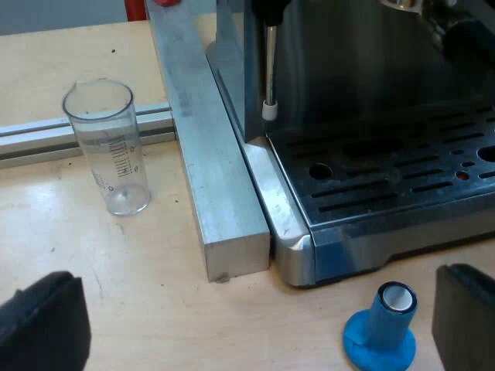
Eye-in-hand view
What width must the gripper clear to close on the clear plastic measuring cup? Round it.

4 cm

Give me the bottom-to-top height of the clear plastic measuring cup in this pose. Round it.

11 cm

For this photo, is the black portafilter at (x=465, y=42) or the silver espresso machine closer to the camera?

the black portafilter

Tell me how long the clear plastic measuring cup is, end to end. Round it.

12 cm

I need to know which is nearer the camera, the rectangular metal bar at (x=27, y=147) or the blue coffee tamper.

the blue coffee tamper

